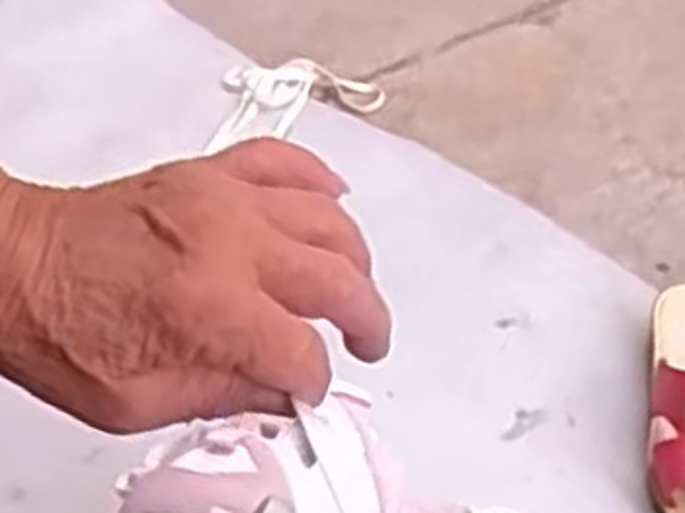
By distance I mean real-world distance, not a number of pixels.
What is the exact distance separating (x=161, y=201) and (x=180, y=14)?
996 mm

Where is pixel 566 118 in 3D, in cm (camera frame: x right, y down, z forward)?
(21.1, -13.0, 118.2)

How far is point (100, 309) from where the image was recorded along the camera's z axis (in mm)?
349

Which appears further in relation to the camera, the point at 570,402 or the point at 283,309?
the point at 570,402

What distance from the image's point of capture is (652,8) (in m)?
1.299

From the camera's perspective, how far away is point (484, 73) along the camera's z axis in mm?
1241

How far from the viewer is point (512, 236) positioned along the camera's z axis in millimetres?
1062

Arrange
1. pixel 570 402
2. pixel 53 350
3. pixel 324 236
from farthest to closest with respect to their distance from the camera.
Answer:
pixel 570 402
pixel 324 236
pixel 53 350

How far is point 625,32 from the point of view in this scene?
1.272m

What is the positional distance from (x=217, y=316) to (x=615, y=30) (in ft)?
3.302

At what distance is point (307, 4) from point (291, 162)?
0.969 meters

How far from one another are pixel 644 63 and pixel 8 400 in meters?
0.677

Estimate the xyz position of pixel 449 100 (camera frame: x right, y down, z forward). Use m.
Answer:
(0.103, -0.150, 1.213)

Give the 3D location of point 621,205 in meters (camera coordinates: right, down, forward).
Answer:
(0.245, -0.045, 1.100)

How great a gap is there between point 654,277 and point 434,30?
405 mm

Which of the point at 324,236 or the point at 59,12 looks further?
the point at 59,12

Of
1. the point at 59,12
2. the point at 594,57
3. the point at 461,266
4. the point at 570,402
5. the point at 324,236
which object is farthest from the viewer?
the point at 59,12

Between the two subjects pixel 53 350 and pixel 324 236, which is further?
pixel 324 236

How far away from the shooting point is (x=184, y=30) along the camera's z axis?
4.319 ft

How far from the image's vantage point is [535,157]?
114.7 centimetres

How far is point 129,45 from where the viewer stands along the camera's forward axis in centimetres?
134.8

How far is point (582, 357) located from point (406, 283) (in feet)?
0.516

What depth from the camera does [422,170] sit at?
112.7 centimetres
